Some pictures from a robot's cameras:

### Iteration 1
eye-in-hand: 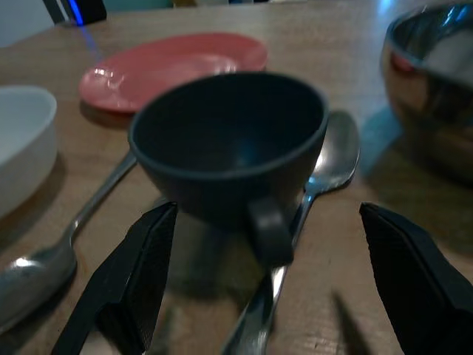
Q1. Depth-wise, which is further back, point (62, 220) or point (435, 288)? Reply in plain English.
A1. Of point (62, 220) and point (435, 288), the more remote from the camera is point (62, 220).

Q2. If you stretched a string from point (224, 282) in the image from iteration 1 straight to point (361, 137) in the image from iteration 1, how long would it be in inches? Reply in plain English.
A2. The Euclidean distance from point (224, 282) in the image from iteration 1 to point (361, 137) in the image from iteration 1 measures 5.7 in.


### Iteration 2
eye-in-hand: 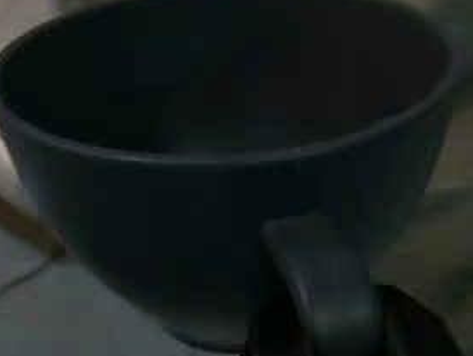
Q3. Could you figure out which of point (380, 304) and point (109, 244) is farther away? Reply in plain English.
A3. Comparing point (109, 244) and point (380, 304), the more distant object is point (109, 244).


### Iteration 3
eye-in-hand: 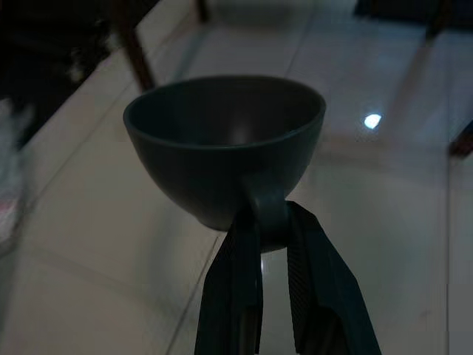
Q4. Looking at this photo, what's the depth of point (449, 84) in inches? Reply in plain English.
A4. Seen from the camera, point (449, 84) lies at a depth of 35.8 in.

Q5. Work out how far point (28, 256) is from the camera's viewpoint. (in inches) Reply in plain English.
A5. Point (28, 256) lies at roughly 31.1 in from the camera.

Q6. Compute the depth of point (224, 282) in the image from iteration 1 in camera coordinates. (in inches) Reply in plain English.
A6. The z-distance from the camera to point (224, 282) in the image from iteration 1 is 5.7 in.

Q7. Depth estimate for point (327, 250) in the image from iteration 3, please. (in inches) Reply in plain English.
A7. The camera sees point (327, 250) in the image from iteration 3 at a depth of 3.1 in.

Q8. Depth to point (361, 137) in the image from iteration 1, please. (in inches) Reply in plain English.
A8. Seen from the camera, point (361, 137) in the image from iteration 1 lies at a depth of 8.6 in.

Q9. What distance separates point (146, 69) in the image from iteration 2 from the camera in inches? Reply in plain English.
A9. From the lens, point (146, 69) in the image from iteration 2 is about 7.0 in away.

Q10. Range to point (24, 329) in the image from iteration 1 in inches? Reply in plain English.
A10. Measured from the camera, point (24, 329) in the image from iteration 1 is 5.5 in away.

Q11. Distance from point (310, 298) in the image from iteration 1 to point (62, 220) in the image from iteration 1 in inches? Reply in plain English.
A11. Taking depth into account, point (62, 220) in the image from iteration 1 and point (310, 298) in the image from iteration 1 are 6.3 in apart.

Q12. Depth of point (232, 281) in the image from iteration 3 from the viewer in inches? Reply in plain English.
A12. Point (232, 281) in the image from iteration 3 is at a depth of 2.8 in.

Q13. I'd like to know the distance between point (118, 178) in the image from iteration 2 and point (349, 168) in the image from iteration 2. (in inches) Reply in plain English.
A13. Taking depth into account, point (118, 178) in the image from iteration 2 and point (349, 168) in the image from iteration 2 are 1.3 in apart.

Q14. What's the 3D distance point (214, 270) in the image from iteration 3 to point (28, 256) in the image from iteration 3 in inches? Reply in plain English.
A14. Taking depth into account, point (214, 270) in the image from iteration 3 and point (28, 256) in the image from iteration 3 are 36.0 in apart.

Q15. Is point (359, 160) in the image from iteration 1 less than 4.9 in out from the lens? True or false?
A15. false

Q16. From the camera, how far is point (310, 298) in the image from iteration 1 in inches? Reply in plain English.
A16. Along the camera's viewing axis, point (310, 298) in the image from iteration 1 is 5.2 in out.

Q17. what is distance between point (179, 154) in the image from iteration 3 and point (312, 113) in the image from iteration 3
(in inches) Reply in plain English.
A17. Between point (179, 154) in the image from iteration 3 and point (312, 113) in the image from iteration 3, the distance is 2.7 in.

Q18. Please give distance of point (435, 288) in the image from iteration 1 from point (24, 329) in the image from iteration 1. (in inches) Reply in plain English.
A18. Point (435, 288) in the image from iteration 1 and point (24, 329) in the image from iteration 1 are 6.6 in apart.

